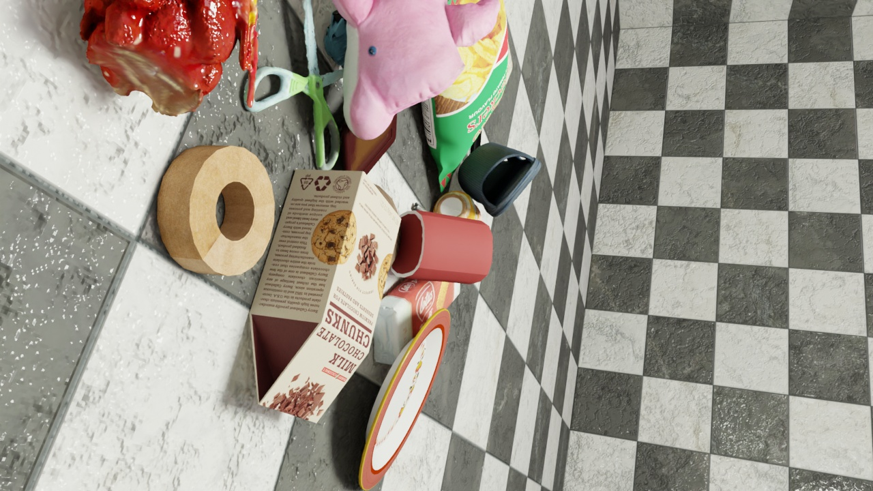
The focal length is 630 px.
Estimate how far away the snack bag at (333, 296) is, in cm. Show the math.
Endpoints: (360, 171), (284, 412)
Actual size ≈ 22.5 cm
Size in pixels = sqrt((360 - 284)^2 + (412 - 171)^2) = 253 px
Depth = focal length * actual size / size in pixels = 630 * 22.5 / 253 = 56.0 cm
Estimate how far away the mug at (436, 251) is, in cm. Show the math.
Endpoints: (397, 247), (492, 247)
Actual size ≈ 11.8 cm
Size in pixels = 492 - 397 = 95 px
Depth = focal length * actual size / size in pixels = 630 * 11.8 / 95 = 78.3 cm
